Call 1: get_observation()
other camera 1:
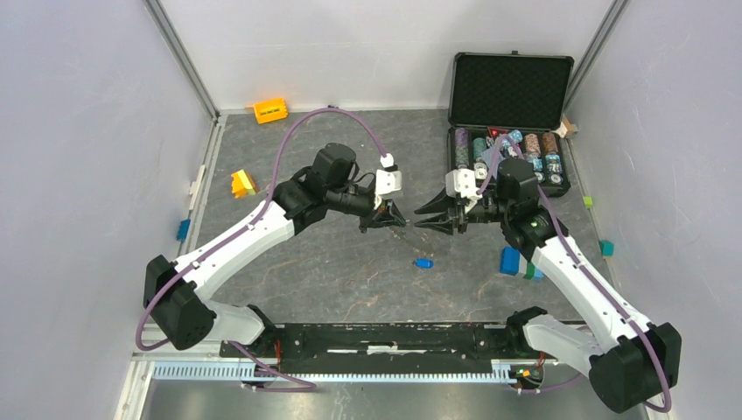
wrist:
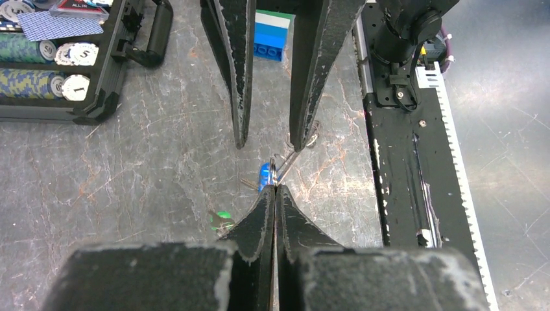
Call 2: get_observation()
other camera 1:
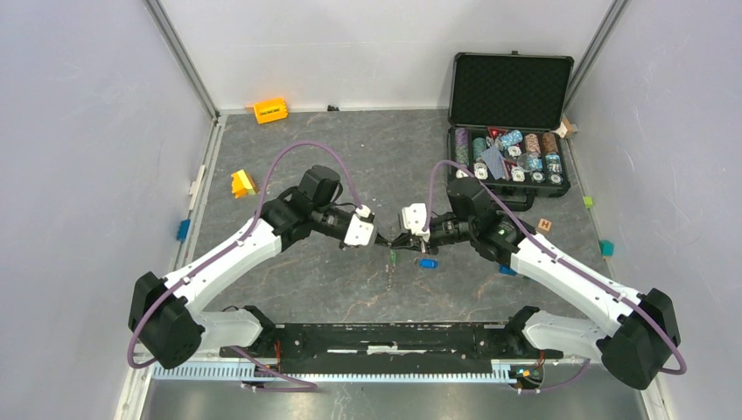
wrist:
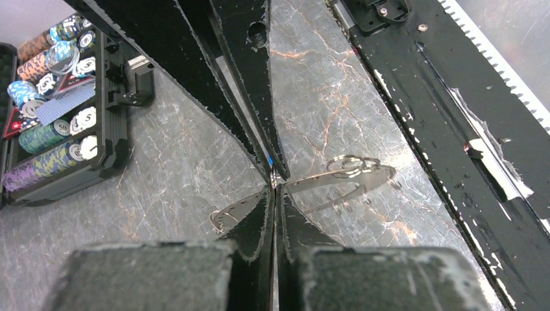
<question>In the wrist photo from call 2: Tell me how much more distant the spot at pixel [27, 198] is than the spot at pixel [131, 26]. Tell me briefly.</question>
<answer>Close to 34.8 centimetres.</answer>
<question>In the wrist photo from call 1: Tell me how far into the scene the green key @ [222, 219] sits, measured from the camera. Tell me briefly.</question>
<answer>Around 37.3 centimetres.</answer>
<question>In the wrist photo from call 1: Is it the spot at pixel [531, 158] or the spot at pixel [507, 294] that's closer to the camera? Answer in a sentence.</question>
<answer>The spot at pixel [507, 294] is the nearer one.</answer>
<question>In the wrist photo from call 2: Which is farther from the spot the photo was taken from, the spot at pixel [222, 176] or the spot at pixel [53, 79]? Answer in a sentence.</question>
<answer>The spot at pixel [53, 79] is the farther one.</answer>
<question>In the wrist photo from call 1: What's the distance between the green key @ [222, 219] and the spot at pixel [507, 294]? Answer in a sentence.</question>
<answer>They're about 37.8 centimetres apart.</answer>
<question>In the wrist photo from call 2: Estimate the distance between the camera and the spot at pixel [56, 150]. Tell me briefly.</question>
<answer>40.2 centimetres, roughly.</answer>
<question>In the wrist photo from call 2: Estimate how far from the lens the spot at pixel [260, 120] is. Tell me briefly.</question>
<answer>Somewhere near 12.4 centimetres.</answer>
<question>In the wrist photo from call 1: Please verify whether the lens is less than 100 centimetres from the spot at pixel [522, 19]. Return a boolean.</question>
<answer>True</answer>
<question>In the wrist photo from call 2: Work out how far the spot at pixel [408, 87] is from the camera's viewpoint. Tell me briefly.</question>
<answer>Looks like 34.2 centimetres.</answer>
